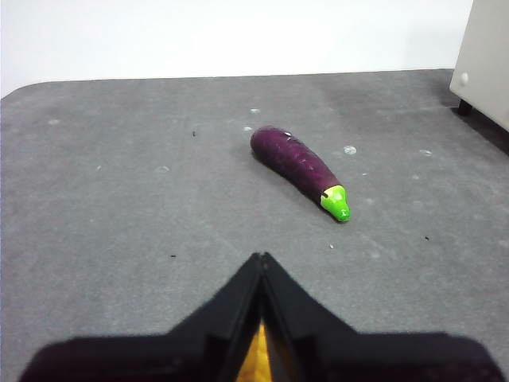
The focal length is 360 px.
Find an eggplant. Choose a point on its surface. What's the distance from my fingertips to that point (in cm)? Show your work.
Where the fingertips would meet: at (263, 278), depth ≈ 12.3 cm
Eggplant: at (276, 147), depth ≈ 39.3 cm
Forward = object depth - fingertip depth = 39.3 - 12.3 = 27.0 cm
Right of the fingertips ≈ 1.6 cm
Down from the fingertips ≈ -7.8 cm
Distance = √(forward² + right² + down²) = √(27.0² + 1.6² + (-7.8)²) = 28.1 cm
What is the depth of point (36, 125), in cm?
53.3
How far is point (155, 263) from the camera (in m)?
0.297
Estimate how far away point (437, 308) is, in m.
0.257
